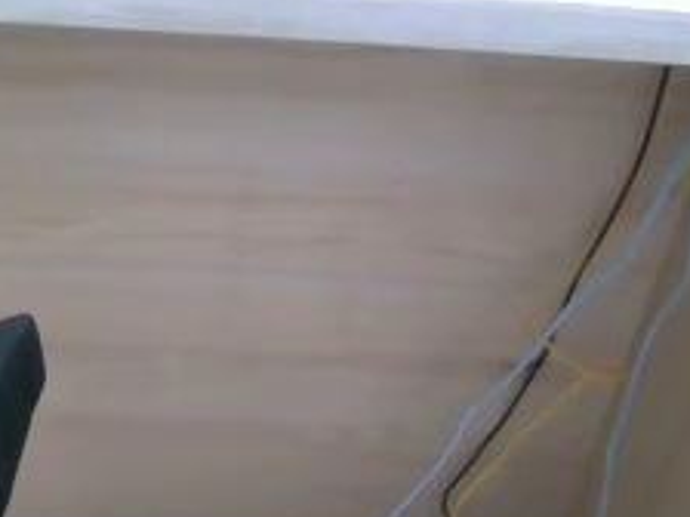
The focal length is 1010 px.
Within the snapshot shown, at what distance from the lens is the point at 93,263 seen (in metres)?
1.008

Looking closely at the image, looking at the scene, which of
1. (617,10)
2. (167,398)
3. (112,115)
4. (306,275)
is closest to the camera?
(617,10)

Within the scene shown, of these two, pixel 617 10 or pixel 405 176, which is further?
pixel 405 176

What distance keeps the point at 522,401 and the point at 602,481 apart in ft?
0.426

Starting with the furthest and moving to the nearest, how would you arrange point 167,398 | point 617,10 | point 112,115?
point 167,398 > point 112,115 > point 617,10

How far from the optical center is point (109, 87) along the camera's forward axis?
89.1cm

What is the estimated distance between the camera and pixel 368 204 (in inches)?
38.10

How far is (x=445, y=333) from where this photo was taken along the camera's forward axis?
3.507 feet

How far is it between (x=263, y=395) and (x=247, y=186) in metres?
0.273

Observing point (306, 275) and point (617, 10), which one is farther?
point (306, 275)

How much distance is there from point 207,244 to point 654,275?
0.430 m

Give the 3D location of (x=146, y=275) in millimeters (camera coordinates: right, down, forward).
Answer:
(-190, 19, 1016)

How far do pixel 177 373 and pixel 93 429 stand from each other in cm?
13.4

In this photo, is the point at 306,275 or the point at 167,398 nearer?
the point at 306,275

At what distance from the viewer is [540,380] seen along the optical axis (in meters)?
1.107

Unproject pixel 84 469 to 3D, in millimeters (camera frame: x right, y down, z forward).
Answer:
(-301, 247, 1199)

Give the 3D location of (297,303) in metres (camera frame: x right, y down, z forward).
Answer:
(-0.045, 0.047, 1.042)

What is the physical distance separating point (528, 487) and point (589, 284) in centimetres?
32.1

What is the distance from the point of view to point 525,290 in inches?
40.66

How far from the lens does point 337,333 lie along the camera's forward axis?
3.503 ft

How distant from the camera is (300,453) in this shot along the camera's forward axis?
1187mm

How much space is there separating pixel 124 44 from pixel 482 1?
2.013 ft

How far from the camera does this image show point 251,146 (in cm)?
92.8
